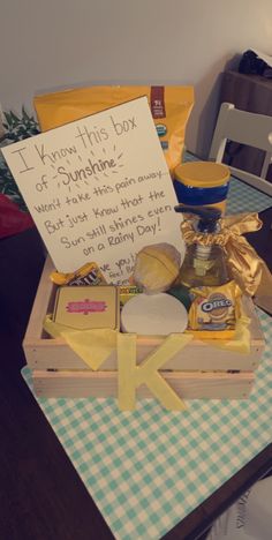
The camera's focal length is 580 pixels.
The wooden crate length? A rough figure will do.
304 millimeters.

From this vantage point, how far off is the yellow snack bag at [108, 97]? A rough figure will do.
879 millimeters.

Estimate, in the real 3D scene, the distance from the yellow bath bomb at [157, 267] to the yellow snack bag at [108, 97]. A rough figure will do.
274 millimeters.

